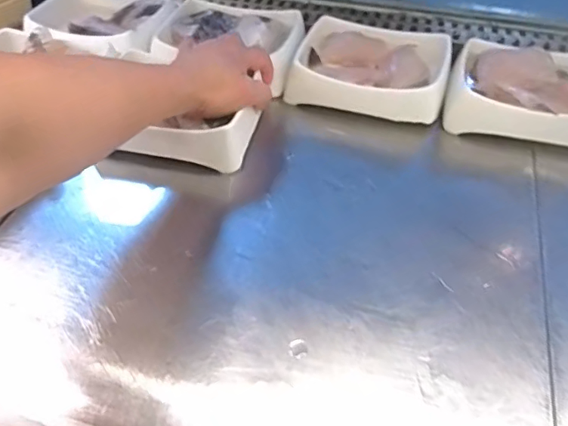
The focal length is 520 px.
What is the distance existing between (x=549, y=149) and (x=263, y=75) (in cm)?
28.4

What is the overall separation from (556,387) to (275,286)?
19.6cm

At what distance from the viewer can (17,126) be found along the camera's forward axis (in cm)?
25.4

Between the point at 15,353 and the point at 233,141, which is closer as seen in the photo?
the point at 15,353

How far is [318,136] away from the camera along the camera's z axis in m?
0.551

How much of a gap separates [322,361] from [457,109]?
30.6 cm

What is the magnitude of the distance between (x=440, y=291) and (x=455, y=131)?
20.0 cm

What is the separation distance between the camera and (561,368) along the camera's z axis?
1.153 feet

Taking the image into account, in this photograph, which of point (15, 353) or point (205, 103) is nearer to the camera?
point (15, 353)

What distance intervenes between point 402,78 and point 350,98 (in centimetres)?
6.2

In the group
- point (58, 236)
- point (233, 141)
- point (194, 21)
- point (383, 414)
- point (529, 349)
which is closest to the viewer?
point (383, 414)

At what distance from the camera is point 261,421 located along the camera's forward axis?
31.8cm

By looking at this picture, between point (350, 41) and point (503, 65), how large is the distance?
6.44 inches

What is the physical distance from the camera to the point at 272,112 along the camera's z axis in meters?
0.580

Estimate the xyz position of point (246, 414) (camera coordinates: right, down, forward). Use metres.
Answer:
(-0.024, 0.129, 0.321)

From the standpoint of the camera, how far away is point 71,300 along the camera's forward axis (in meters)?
0.370

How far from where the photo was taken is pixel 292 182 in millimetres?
474

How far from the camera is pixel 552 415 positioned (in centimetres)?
32.8

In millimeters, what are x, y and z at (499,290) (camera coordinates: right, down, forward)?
(160, 59, 399)

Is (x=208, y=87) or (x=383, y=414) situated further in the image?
(x=208, y=87)

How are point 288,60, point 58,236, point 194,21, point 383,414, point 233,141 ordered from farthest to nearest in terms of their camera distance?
1. point 194,21
2. point 288,60
3. point 233,141
4. point 58,236
5. point 383,414

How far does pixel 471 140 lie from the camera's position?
52.7cm

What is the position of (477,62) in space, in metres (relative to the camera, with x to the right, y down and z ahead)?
(0.202, -0.158, 0.579)
